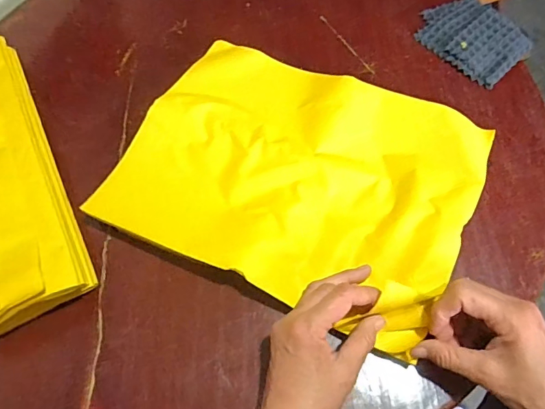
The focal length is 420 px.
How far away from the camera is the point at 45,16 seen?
61.0 centimetres

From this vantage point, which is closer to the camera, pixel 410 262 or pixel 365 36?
pixel 410 262

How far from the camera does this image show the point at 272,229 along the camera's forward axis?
1.355 ft

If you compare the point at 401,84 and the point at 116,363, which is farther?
the point at 401,84

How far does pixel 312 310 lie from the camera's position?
33.2 cm

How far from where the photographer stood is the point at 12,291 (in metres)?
0.382

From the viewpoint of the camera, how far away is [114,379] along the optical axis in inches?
15.26

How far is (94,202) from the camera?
43.4cm

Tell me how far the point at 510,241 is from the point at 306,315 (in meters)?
0.245

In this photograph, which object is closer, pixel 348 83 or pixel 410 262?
pixel 410 262

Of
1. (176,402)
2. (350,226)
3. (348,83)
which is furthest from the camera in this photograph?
(348,83)

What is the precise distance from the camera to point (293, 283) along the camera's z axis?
1.276 ft

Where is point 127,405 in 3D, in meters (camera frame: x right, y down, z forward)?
(-0.122, 0.172, 0.377)

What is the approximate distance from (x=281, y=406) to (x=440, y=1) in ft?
1.839

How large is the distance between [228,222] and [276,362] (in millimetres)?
144

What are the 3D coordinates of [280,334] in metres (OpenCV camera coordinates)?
(0.007, 0.103, 0.338)

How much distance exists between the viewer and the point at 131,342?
1.315 feet

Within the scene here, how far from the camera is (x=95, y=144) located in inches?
20.64

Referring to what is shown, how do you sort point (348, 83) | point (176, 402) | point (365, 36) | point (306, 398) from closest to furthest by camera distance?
point (306, 398) < point (176, 402) < point (348, 83) < point (365, 36)

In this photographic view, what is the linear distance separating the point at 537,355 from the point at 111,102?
1.719ft

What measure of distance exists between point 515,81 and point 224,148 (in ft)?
1.225

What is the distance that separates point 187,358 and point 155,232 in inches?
4.67

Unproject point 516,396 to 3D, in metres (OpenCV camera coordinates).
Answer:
(0.183, 0.144, 0.302)
